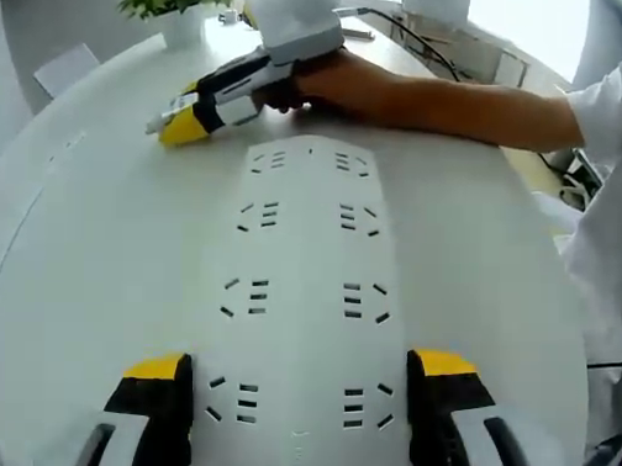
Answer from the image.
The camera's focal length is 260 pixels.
Q1. What distance separates the surface at column 270, row 36 from the camera?
A1. 15.6 cm

Q2. What's the distance to the surface at column 283, row 89 from the camera position?
A2. 19.4 cm

Q3. What is the depth value of the surface at column 475, row 158?
A3. 22.9 cm

